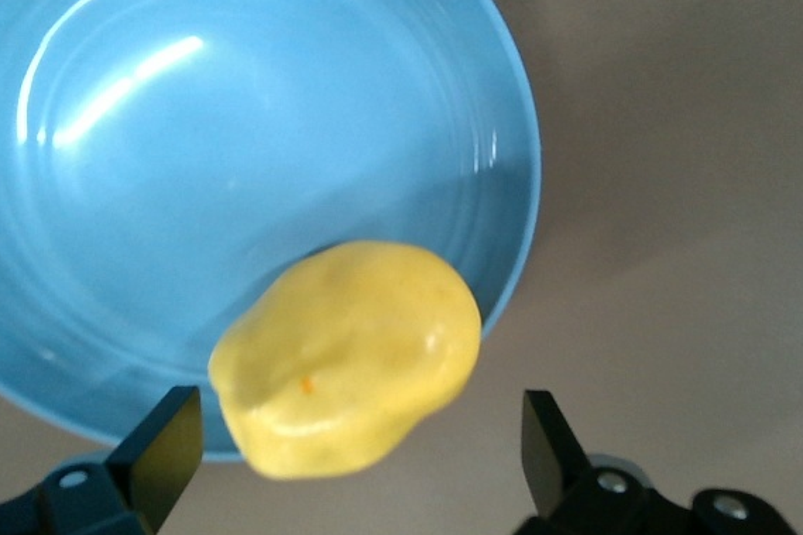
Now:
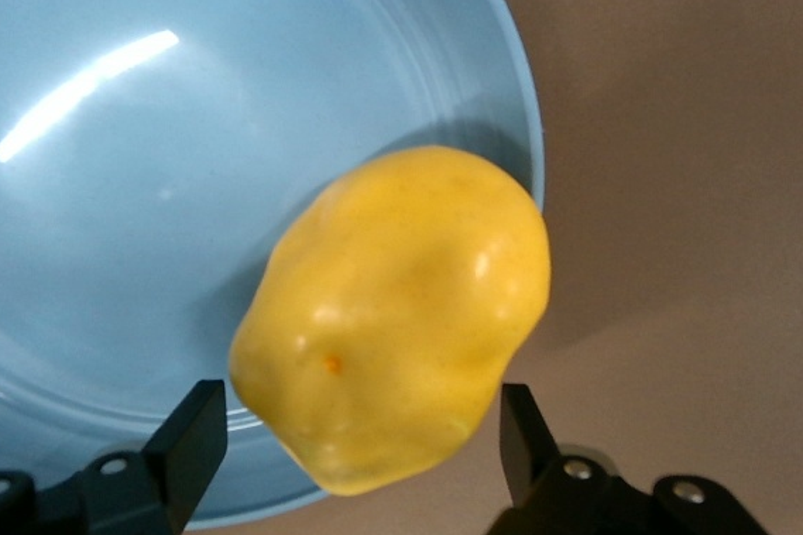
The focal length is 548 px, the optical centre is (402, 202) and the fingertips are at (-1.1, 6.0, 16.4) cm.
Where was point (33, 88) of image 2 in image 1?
[100, 80]
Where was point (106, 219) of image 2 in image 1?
[159, 188]
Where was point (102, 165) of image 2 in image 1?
[157, 144]
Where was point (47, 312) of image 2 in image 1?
[104, 264]
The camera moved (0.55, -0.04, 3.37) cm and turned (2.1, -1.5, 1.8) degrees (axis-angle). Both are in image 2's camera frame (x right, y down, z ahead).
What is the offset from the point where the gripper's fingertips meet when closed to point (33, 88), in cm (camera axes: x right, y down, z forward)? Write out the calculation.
In image 1: (100, 80)
Lens distortion: small
With the camera's turn undone = (100, 80) rotated by (-2.1, 1.5, -1.8) degrees = (117, 112)
Disparity in x = 117 - 33 = 84 px
Pixels from centre = 117 - 402 = -285 px
Depth = (focal length * move right - pixels from centre * move ahead) / disparity = (548 * 0.55 - (-285) * 3.37) / 84 = (301.4 - (-960.45)) / 84 = 1261.85 / 84 = 15.0 cm
Right of the camera ≈ -10.3 cm
Down from the camera ≈ -3.2 cm
Offset = (right, down, depth) - fingertips = (-10.3, -3.2, 15.0) - (-1.1, 6.0, 16.4) = (-9.2, -9.2, -1.4) cm
Between the fingers? no
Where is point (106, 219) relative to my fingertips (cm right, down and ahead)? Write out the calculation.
In image 1: (159, 188)
Lens distortion: small
With the camera's turn undone = (159, 188) rotated by (-2.1, 1.5, -1.8) degrees = (176, 215)
Disparity in x = 176 - 106 = 70 px
Pixels from centre = 176 - 402 = -226 px
Depth = (focal length * move right - pixels from centre * move ahead) / disparity = (548 * 0.55 - (-226) * 3.37) / 70 = (301.4 - (-761.62)) / 70 = 1063.02 / 70 = 15.2 cm
Right of the camera = (x - centre x) * depth / focal length = (106 - 402) * 15.2 / 548 = -8.2 cm
Down from the camera = (y - centre y) * depth / focal length = (219 - 202) * 15.2 / 548 = 0.5 cm
Offset = (right, down, depth) - fingertips = (-8.2, 0.5, 15.2) - (-1.1, 6.0, 16.4) = (-7.1, -5.5, -1.2) cm
Between the fingers? no
